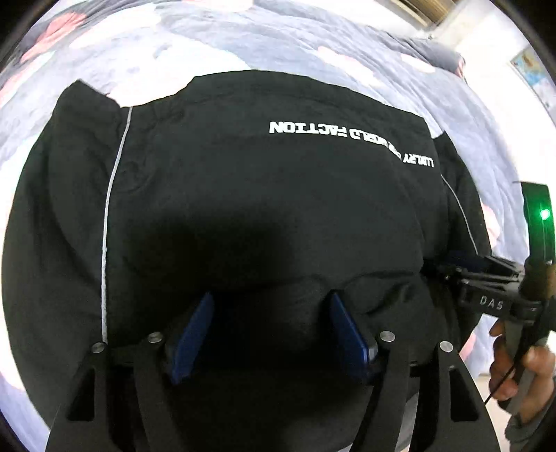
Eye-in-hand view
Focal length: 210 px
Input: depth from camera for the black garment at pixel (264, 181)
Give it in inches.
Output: roughly 4.5in
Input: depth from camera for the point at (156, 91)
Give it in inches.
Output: roughly 7.1in
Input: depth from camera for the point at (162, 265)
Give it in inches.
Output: roughly 4.5in
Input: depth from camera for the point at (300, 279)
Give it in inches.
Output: roughly 4.4in
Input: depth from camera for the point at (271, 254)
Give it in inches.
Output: roughly 4.4in
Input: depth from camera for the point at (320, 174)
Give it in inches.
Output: roughly 4.7in
